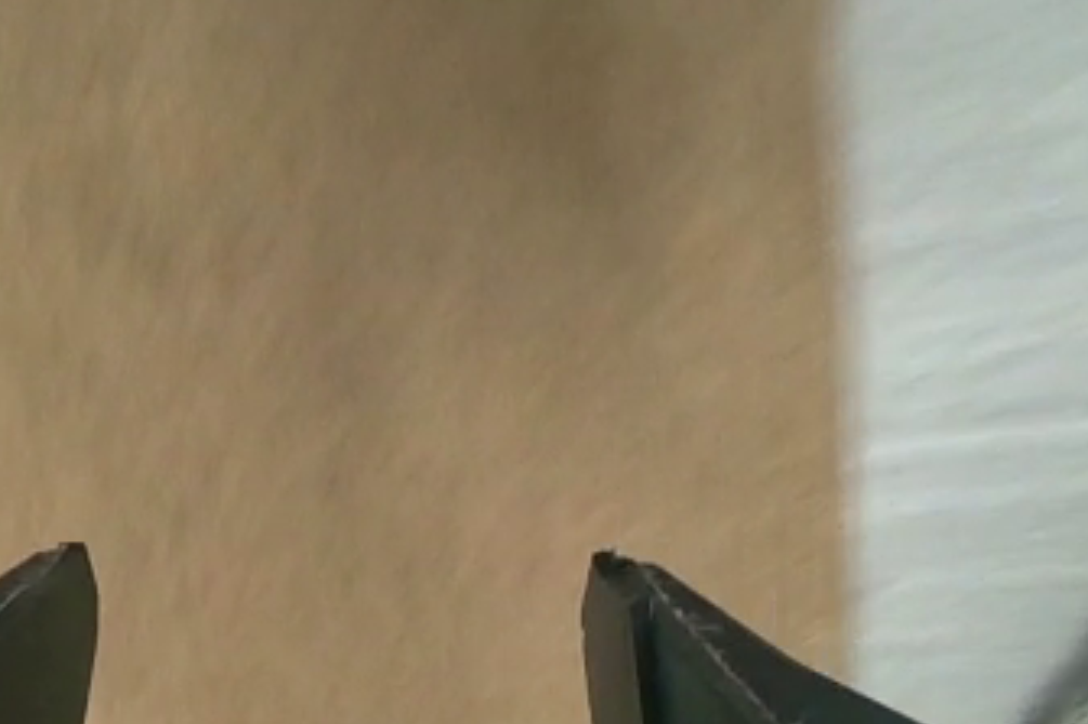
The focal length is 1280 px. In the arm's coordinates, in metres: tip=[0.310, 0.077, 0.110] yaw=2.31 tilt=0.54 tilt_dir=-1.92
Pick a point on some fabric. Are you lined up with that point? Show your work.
Fabric: at (212, 121)
Spot straight below the gripper: (489, 340)
Error right in the picture: about -0.051 m
Error up in the picture: about 0.038 m
Picture right, in the arm's axes = (cos(yaw), sin(yaw)) = (cos(2.31), sin(2.31)) = (-0.674, 0.739)
Picture up, in the arm's axes = (-sin(yaw), cos(yaw)) = (-0.739, -0.674)
Move = error right * picture right + error up * picture up = -0.051 * (-0.674, 0.739) + 0.038 * (-0.739, -0.674) = (0.006, -0.063) m
Target = tip + move = (0.310, 0.077) + (0.006, -0.063) = (0.316, 0.014) m
Distance to move = sqrt(0.006^2 + (-0.063)^2) = 0.063 m
Lined up (within 0.02 m)? 0.063 >= 0.02, so no
